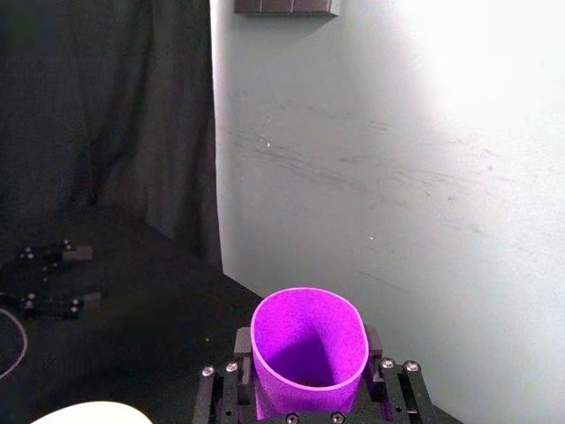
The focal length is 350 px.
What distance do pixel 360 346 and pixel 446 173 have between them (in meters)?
0.579

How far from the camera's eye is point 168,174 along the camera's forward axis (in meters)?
0.968

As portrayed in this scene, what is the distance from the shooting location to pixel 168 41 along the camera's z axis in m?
0.838

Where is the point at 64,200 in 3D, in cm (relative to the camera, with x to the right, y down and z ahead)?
(-52.8, -3.0, 83.9)

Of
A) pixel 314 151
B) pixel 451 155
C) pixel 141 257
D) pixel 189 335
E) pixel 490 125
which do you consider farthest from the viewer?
pixel 314 151

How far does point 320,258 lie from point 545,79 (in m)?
0.567

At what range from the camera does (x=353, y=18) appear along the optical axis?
68.3 centimetres

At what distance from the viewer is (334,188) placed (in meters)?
0.807

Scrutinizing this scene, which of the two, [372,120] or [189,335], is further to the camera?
[372,120]

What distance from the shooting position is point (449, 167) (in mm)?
637

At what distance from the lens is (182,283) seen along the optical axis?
61.1cm

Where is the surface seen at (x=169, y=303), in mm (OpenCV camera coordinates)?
(-182, 148, 563)

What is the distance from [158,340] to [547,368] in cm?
67.1

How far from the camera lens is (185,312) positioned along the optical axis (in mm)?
548

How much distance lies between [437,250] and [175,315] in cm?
50.6

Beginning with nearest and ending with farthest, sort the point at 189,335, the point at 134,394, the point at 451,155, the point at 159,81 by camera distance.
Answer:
1. the point at 134,394
2. the point at 189,335
3. the point at 451,155
4. the point at 159,81

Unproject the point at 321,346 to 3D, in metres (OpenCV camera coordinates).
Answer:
(0.019, 0.064, 0.166)

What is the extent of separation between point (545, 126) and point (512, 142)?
4.7 cm

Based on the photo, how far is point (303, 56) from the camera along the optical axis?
0.775 metres

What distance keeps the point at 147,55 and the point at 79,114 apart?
21.3cm

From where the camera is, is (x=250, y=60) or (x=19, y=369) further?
(x=250, y=60)

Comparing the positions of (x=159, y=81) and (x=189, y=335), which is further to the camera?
(x=159, y=81)

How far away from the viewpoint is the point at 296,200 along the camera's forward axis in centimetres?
88.8
